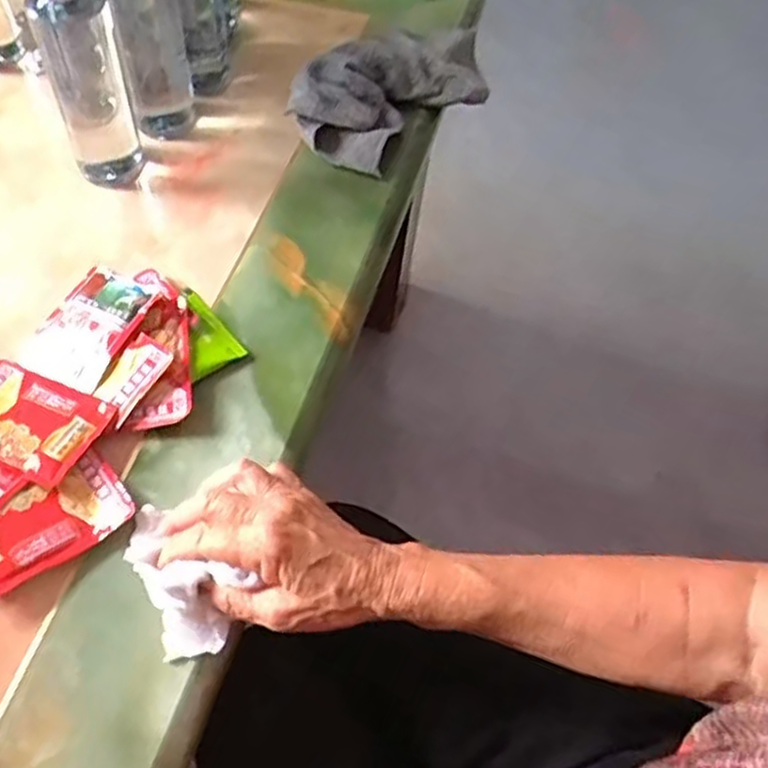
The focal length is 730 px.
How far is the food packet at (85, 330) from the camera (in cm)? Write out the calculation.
Endpoints: (123, 275), (52, 380)
True size ≈ 8.8 cm
Apparent size = √((123 - 52)² + (380 - 275)²) = 127 px
Distance = focal length · true size / apparent size = 730 · 8.8 / 127 = 50.6 cm
